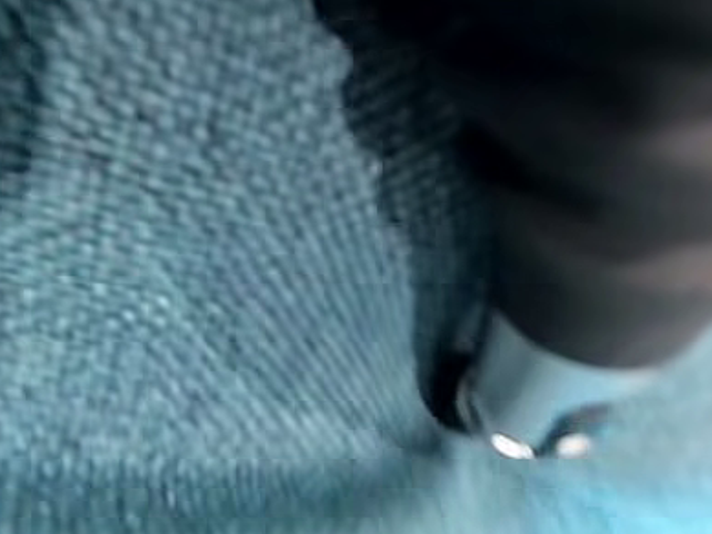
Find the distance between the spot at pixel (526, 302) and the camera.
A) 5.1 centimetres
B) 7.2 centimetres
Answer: B
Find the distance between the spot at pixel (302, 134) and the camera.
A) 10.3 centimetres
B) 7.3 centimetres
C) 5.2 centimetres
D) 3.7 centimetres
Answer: B
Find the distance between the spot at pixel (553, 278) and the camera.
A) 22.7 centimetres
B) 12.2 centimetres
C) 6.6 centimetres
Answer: C
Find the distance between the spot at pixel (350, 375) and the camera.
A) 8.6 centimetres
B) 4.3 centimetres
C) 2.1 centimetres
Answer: A
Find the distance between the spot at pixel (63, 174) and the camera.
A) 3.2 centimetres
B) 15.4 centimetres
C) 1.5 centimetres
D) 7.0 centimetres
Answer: D
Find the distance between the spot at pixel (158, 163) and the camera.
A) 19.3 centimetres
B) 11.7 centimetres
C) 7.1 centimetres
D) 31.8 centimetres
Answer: C
